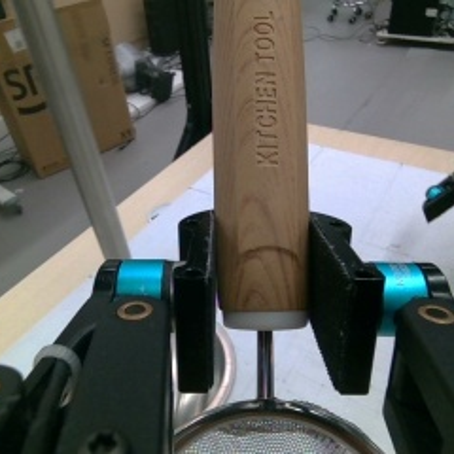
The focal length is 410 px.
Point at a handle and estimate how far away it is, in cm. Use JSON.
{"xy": [258, 65], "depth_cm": 9.9}
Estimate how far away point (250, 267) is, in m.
0.097
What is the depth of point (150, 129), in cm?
222.3
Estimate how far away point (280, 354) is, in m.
0.385
